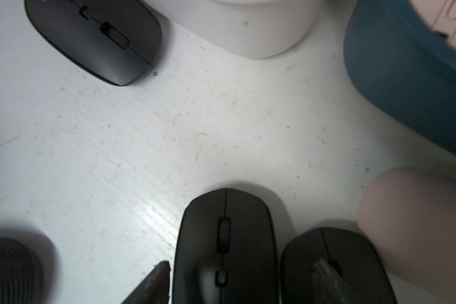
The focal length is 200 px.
Question: In the wrist camera image, what side-to-side and up-down translation aligns the tool tip with the black mouse at pixel (x=225, y=253)? Reply in plain English.
Answer: Shift it 0.9cm left and 0.1cm up.

Question: In the wrist camera image, what side-to-side and up-down translation aligns the tool tip with the pink mouse at pixel (x=439, y=228)? Reply in plain English.
Answer: Shift it 9.1cm right and 2.0cm up.

Question: How far is the black mouse at pixel (x=225, y=253) beyond where the jaws currently end, along the gripper axis? Reply in plain English.
Answer: Approx. 0.8cm.

Question: How far must I push the gripper forward so the fingertips line up with the pink mouse at pixel (x=439, y=228)? Reply in plain English.
Answer: The pink mouse at pixel (x=439, y=228): 0.7cm.

